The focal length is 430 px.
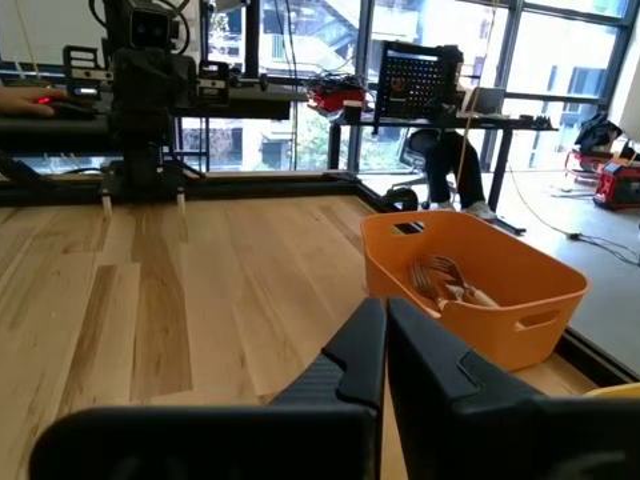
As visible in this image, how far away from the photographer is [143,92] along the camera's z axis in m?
0.498

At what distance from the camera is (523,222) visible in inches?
128.45

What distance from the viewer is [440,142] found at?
118.68 inches

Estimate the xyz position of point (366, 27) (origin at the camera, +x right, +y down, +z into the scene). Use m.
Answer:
(0.381, -1.736, 3.511)

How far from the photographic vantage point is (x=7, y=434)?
0.944ft

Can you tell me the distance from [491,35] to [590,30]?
1.104 metres

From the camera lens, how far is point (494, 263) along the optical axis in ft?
1.508

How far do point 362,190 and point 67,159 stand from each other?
2.182 ft

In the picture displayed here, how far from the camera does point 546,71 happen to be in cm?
412.6

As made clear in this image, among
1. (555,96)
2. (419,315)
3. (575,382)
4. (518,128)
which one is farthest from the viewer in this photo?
(555,96)

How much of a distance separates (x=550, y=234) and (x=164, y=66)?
10.348 ft

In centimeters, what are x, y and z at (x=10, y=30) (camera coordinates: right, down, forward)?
(-192.4, -130.7, 279.3)

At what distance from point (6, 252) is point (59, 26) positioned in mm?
2931

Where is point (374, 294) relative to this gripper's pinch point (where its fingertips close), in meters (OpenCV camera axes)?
(0.041, 0.039, 0.352)

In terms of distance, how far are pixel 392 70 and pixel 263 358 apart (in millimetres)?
2269

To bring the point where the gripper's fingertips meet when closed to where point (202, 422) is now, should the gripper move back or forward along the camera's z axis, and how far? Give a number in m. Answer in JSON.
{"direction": "back", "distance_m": 0.073}

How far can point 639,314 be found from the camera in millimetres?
2077

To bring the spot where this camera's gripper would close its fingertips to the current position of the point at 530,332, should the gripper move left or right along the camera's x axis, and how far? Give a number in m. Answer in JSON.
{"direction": "right", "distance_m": 0.152}

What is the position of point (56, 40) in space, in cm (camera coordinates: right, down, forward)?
(-166.1, -126.2, 282.2)

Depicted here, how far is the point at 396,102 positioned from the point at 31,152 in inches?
75.29

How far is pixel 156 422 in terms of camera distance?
0.036 m

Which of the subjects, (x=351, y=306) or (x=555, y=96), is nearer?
(x=351, y=306)

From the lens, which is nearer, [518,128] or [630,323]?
[630,323]

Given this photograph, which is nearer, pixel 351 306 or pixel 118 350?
pixel 118 350

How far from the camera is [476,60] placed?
3.852 m

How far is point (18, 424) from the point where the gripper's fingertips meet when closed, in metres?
0.303

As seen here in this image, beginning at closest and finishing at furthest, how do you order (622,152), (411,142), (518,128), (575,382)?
(575,382), (518,128), (411,142), (622,152)
